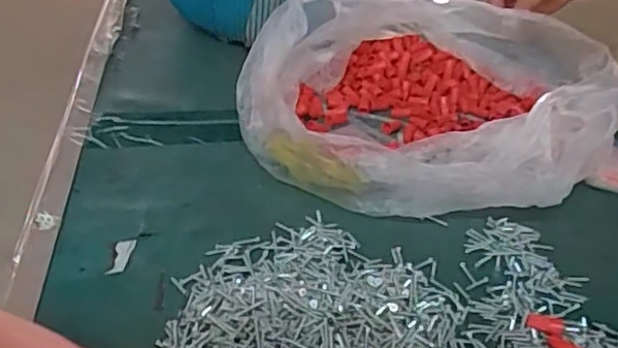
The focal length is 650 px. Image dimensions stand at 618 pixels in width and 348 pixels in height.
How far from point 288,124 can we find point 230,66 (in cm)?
24.6

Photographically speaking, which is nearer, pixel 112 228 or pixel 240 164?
pixel 112 228

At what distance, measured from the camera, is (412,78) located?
723 millimetres

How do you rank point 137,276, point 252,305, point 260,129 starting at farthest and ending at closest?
point 260,129, point 137,276, point 252,305

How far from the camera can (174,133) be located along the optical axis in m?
0.618

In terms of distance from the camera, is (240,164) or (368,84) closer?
(240,164)

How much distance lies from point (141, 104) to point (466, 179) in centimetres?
33.5

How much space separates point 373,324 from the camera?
416mm

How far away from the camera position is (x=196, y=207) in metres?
0.529

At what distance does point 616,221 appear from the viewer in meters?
0.584

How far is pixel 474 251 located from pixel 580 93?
0.616 feet

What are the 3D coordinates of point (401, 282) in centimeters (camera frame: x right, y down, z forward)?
(6.6, 7.7, 46.6)

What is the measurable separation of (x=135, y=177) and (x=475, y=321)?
29.7cm

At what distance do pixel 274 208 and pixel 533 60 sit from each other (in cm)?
37.6

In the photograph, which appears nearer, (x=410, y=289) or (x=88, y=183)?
(x=410, y=289)

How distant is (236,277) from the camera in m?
0.454

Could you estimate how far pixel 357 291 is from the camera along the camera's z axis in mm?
440

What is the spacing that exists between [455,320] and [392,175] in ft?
0.406

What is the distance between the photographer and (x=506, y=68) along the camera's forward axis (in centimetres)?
74.0

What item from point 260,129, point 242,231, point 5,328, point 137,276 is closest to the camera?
point 5,328

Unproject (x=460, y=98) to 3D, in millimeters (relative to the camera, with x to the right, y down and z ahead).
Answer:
(165, -82, 719)

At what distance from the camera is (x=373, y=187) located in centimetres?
52.4

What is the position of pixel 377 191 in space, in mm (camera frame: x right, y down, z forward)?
(54, 14, 526)
